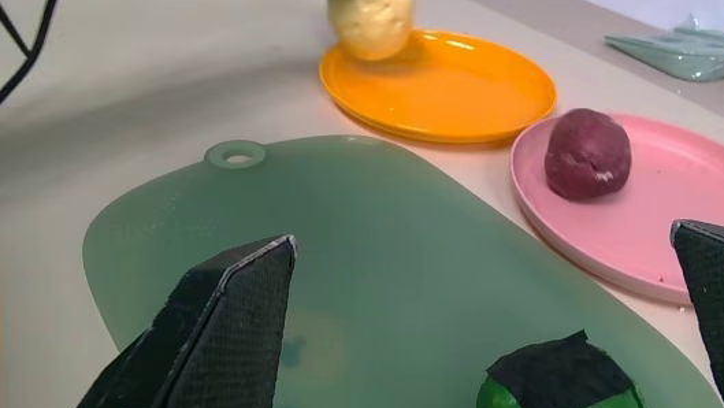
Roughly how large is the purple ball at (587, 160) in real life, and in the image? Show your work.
Physical size ≈ 5.6 cm
Edge pixels: (587, 110), (587, 199)
Size in pixels = 199 - 110 = 89 px
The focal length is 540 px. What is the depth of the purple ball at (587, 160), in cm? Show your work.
Distance = focal length × physical size / size in pixels = 540 × 5.6 / 89 = 34.0 cm
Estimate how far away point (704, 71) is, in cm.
56.7
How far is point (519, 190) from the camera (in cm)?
32.2
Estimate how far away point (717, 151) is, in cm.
39.2
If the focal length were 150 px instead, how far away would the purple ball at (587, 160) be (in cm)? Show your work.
Distance = focal length × physical size / size in pixels = 150 × 5.6 / 89 = 9.4 cm
